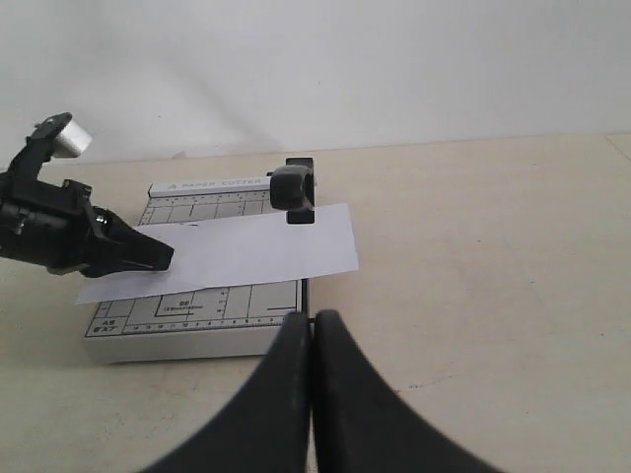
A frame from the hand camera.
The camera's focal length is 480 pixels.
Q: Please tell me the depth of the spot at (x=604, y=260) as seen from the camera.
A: 472 mm.
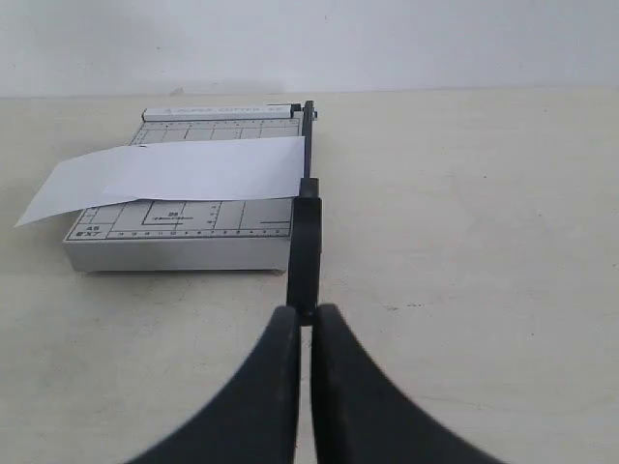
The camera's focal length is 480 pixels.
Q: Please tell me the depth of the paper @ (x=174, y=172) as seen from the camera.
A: 438 mm.
